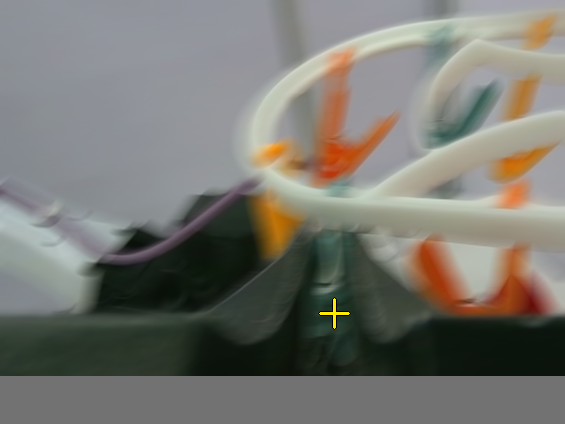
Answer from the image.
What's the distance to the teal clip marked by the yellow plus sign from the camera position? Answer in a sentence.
The distance between the lens and the teal clip marked by the yellow plus sign is 0.144 metres.
